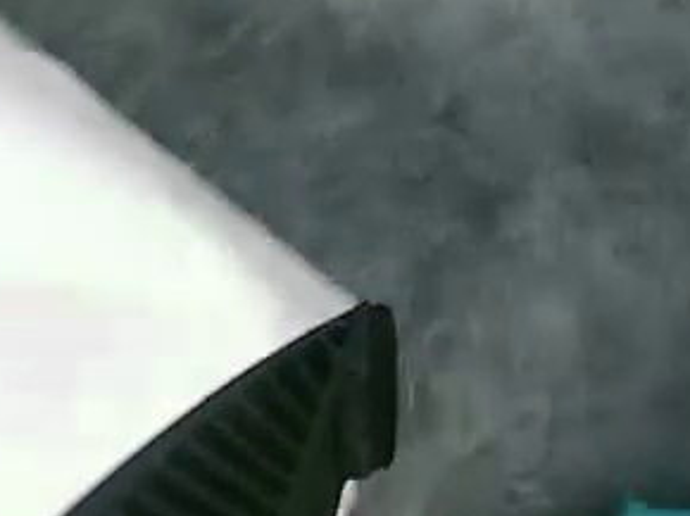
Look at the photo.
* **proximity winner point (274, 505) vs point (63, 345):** point (274, 505)
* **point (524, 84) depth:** 19 centimeters
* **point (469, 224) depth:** 20 centimeters
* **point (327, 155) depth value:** 19 centimeters
